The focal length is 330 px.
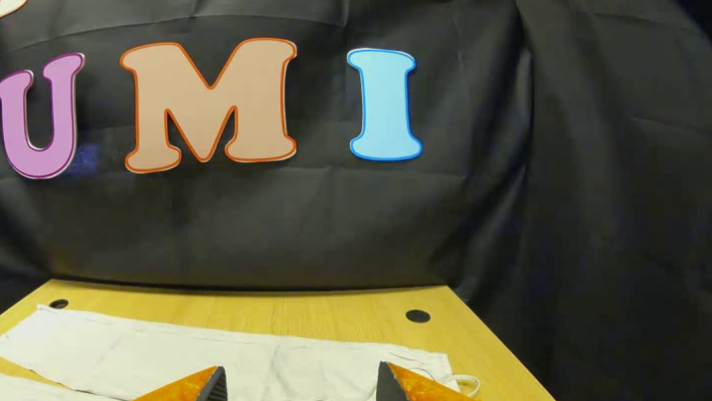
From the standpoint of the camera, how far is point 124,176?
1.733 feet

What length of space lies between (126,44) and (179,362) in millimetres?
724

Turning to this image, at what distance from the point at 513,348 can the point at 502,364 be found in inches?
18.28

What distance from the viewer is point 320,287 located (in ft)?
2.34

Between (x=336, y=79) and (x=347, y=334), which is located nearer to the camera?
(x=347, y=334)

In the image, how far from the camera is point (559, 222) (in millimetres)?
757

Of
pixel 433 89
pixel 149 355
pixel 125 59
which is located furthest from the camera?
pixel 433 89

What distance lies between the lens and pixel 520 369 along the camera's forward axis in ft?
1.44

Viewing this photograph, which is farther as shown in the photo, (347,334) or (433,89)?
(433,89)

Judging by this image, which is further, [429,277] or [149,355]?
[429,277]

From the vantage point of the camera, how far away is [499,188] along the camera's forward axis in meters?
0.82

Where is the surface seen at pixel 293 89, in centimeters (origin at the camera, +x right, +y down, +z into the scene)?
(-11.9, -26.6, 62.4)

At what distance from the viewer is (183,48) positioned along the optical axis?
53.0cm

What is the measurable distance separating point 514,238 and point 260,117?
0.77m

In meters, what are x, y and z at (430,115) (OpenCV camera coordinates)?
(0.181, -0.229, 0.730)

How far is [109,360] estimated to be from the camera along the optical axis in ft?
1.11

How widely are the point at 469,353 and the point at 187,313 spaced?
1.839 ft

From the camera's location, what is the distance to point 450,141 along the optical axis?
75.0cm

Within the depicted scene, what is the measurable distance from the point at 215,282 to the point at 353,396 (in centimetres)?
43.1

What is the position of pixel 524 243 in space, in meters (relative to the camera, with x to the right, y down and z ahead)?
(0.505, 0.125, 0.850)

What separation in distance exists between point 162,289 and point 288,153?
466 millimetres

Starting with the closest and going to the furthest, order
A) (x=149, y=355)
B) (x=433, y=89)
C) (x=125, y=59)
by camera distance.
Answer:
1. (x=149, y=355)
2. (x=125, y=59)
3. (x=433, y=89)

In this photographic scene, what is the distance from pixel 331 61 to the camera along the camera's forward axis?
64.6 centimetres
